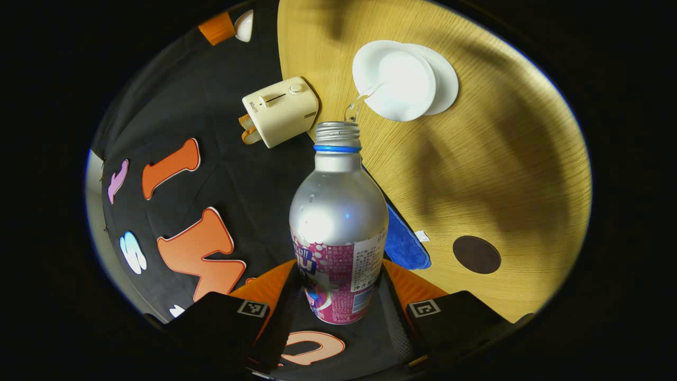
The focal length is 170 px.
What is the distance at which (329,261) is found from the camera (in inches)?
3.36

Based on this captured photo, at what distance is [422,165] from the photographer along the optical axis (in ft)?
0.641

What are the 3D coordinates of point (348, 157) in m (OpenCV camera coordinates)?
(0.006, -0.020, 0.087)

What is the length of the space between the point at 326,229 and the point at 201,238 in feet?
1.586

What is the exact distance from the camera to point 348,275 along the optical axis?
8.9 centimetres

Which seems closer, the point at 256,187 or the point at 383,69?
the point at 383,69

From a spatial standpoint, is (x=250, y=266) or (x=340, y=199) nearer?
(x=340, y=199)

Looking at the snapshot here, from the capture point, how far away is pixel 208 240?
1.159 feet

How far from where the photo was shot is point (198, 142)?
324 millimetres

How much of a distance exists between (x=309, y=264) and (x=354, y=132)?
0.089 meters

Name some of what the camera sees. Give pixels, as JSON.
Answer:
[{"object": "open white teacup", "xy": [394, 79]}, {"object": "silver water bottle", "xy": [338, 211]}, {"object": "dark round coaster", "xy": [476, 254]}]

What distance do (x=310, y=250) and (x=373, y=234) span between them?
35 millimetres

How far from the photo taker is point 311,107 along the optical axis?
339 millimetres

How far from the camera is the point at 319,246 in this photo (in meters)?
0.084

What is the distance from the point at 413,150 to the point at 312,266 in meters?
0.190

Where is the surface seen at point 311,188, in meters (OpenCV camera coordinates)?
(-0.014, -0.002, 0.089)

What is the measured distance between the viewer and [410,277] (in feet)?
0.321

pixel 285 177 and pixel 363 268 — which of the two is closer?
pixel 363 268
